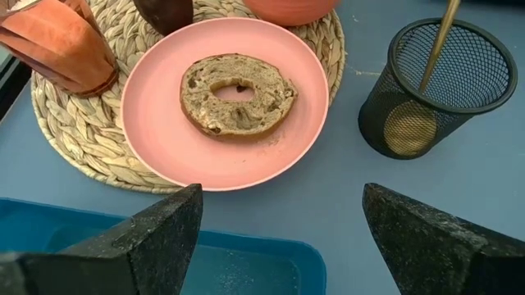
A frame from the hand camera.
**Can you tell whether the bagel seen at 225,118 is broader than 6 centimeters?**
Yes.

**how far away is the bagel seen at 225,118 from the camera in this shot
I need it in cm. Tell me briefly.**
Roughly 24.2 centimeters.

